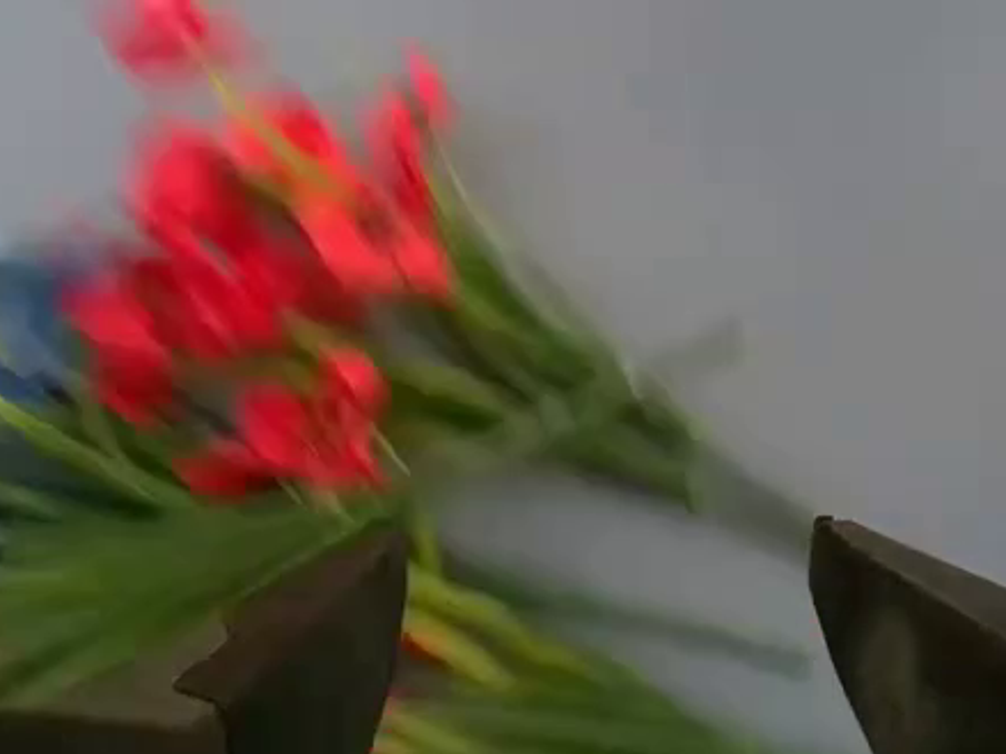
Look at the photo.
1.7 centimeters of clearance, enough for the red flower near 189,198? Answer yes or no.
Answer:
no
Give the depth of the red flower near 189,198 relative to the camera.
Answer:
around 20.4 centimeters
